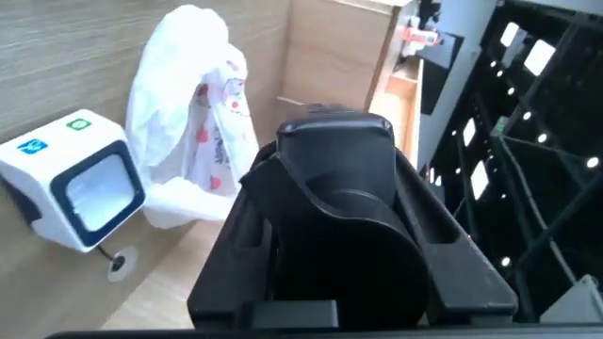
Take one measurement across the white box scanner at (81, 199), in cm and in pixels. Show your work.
Physical span ~ 12.9 cm
Opposite edges: (49, 123), (99, 241)
Apparent span = sqrt((99 - 49)**2 + (241 - 123)**2) = 128 px
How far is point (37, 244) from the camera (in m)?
0.34
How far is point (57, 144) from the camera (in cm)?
28.6
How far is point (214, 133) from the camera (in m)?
0.55
